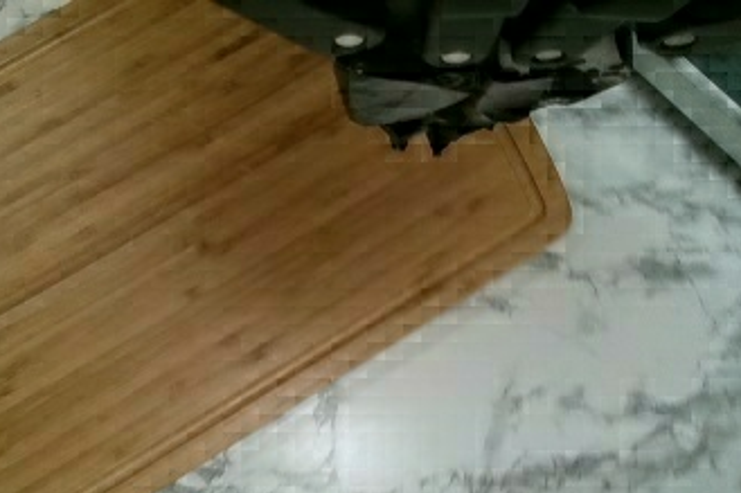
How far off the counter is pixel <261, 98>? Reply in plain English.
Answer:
Relative to the counter, the height of pixel <261, 98> is 15 mm.
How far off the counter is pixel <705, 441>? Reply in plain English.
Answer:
Relative to the counter, the height of pixel <705, 441> is 0 mm.
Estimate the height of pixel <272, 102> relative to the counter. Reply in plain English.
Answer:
Relative to the counter, the height of pixel <272, 102> is 15 mm.
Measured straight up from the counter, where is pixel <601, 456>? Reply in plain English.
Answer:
Relative to the counter, the height of pixel <601, 456> is 0 mm.
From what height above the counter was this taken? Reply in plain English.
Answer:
The camera is 425 mm above the counter.
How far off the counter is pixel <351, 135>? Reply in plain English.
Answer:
Pixel <351, 135> is 16 mm above the counter.
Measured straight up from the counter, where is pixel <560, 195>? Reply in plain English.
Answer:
Measured up from the counter, pixel <560, 195> is at 16 mm.
